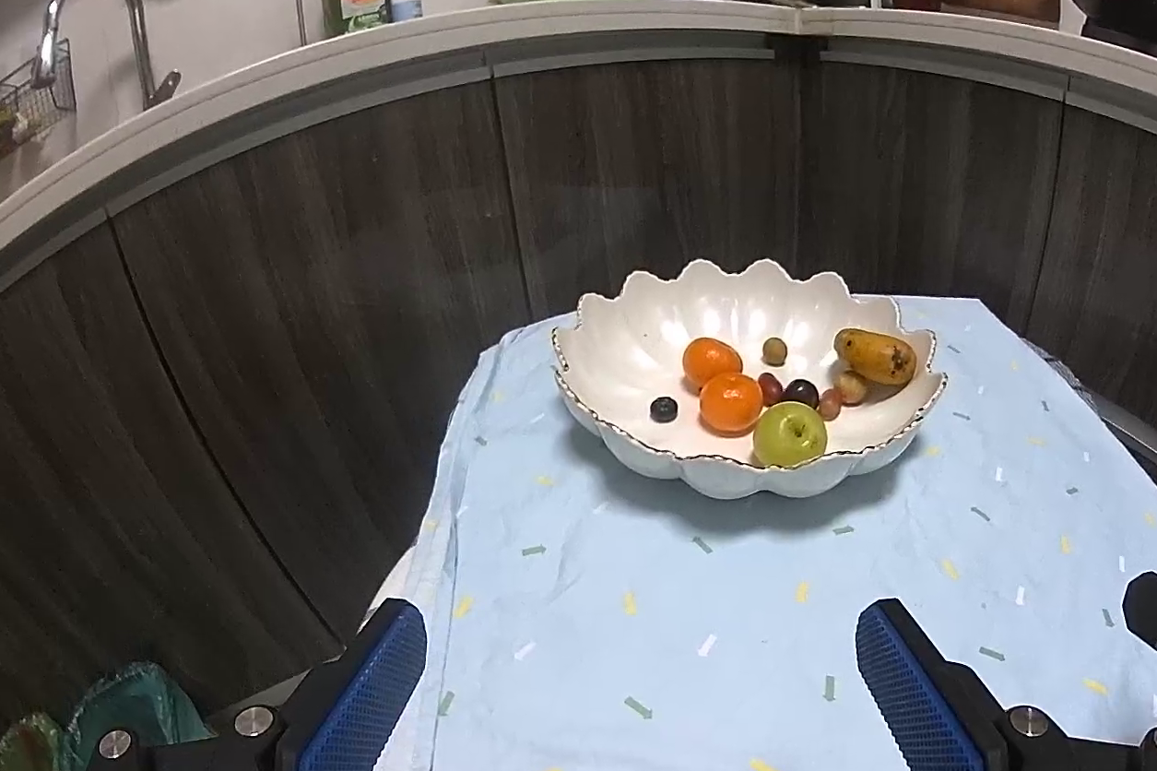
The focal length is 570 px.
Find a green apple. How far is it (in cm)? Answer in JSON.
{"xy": [787, 433], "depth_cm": 33.9}
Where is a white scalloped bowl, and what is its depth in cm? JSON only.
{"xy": [619, 359], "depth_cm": 45.7}
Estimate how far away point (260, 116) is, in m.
0.35
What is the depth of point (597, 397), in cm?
40.9
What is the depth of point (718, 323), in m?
0.50
